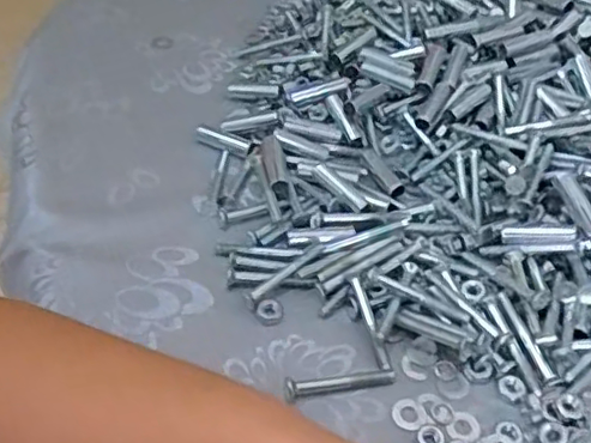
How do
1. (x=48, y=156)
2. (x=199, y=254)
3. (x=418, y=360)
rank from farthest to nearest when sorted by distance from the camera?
(x=48, y=156), (x=199, y=254), (x=418, y=360)

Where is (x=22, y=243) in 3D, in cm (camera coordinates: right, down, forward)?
(-16.1, 1.3, 41.4)

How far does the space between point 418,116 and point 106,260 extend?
0.227m

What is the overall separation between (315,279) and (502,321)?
10.0cm

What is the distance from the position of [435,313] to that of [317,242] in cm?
7.9

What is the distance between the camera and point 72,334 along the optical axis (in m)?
0.310

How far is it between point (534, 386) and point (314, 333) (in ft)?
0.367

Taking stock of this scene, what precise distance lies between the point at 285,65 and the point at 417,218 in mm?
168

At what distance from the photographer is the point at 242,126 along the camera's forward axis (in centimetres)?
47.8

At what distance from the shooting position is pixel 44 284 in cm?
39.6

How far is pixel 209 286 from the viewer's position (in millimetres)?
396

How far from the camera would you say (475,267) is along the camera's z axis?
412 mm

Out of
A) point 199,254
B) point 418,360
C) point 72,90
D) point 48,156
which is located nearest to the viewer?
point 418,360

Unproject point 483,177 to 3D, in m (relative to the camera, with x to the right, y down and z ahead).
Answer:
(0.119, -0.028, 0.463)

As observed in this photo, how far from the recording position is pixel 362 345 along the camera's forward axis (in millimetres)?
382

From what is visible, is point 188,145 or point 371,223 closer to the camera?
point 371,223

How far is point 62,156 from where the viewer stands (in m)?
0.462

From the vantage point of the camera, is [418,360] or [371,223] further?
[371,223]

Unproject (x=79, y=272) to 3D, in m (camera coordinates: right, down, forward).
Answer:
(-0.121, 0.029, 0.397)

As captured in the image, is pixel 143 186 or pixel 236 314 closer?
pixel 236 314

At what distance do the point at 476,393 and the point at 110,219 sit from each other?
227 mm

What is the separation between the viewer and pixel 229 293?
39.1 centimetres

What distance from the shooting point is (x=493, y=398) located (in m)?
0.363
